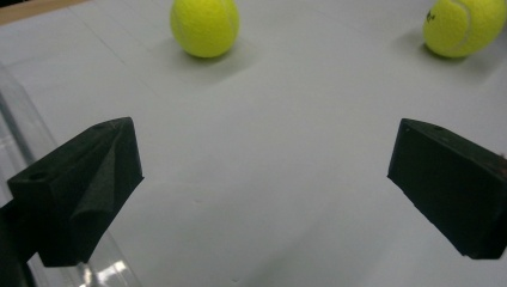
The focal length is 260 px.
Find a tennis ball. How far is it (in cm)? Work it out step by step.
Location: (205, 19)
Edge pixels: (171, 28), (238, 28)
Span in pixels = 238 − 171 = 67 px
Real span ≈ 6.2 cm
Depth = focal length × real span ÷ span in pixels = 260 × 6.2 ÷ 67 = 24.1 cm
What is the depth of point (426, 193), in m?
0.077
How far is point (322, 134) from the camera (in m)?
0.215
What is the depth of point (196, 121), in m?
0.220
